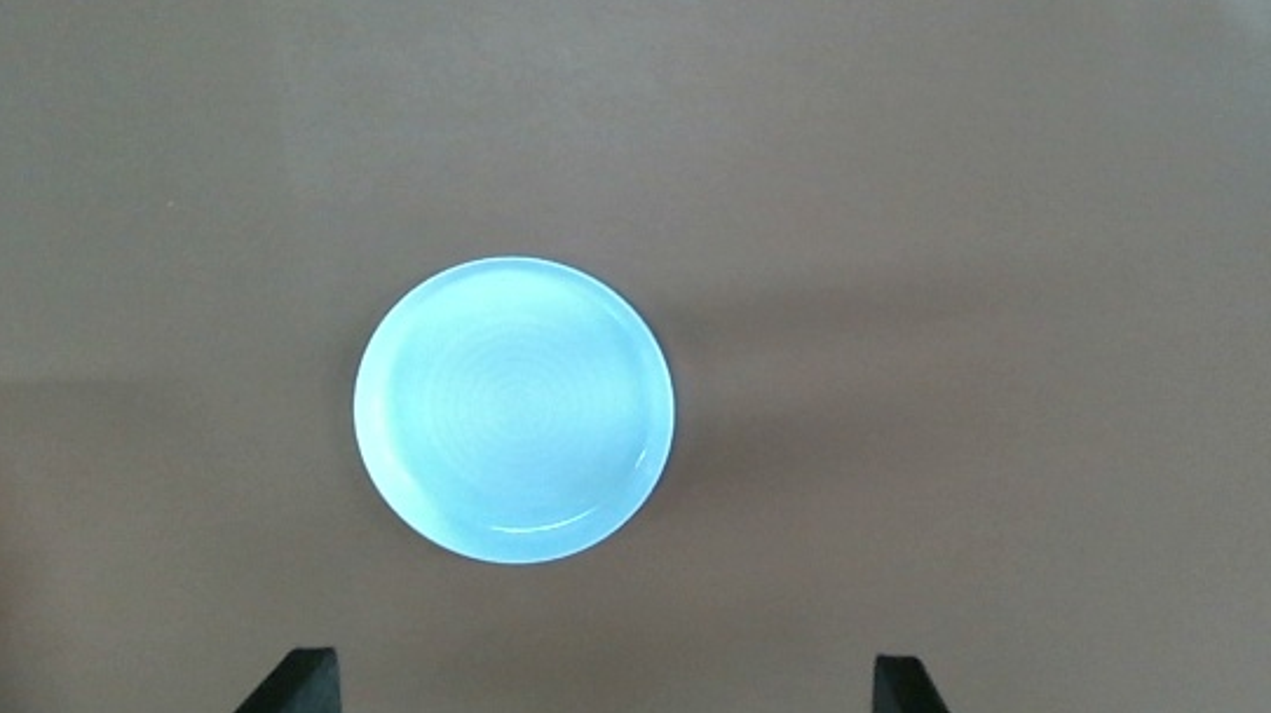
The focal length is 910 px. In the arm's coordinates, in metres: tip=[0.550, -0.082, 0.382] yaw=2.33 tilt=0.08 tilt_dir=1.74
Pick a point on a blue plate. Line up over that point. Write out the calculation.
Blue plate: at (512, 411)
Going straight down, the gripper lands at: (610, 346)
Offset right in the image ≈ -0.060 m
Offset up in the image ≈ -0.038 m
Image right, in the arm's axes = (cos(yaw), sin(yaw)) = (cos(2.33), sin(2.33)) = (-0.688, 0.725)
Image up, in the arm's axes = (-sin(yaw), cos(yaw)) = (-0.725, -0.688)
Move = offset right × image right + offset up × image up = -0.060 × (-0.688, 0.725) + (-0.038) × (-0.725, -0.688) = (0.069, -0.017) m
Target = tip + move = (0.550, -0.082) + (0.069, -0.017) = (0.619, -0.099) m
Distance to move = √(0.069² + (-0.017)²) = 0.071 m
Lined up before the move (within 0.02 m)? 0.071 ≥ 0.02, so no
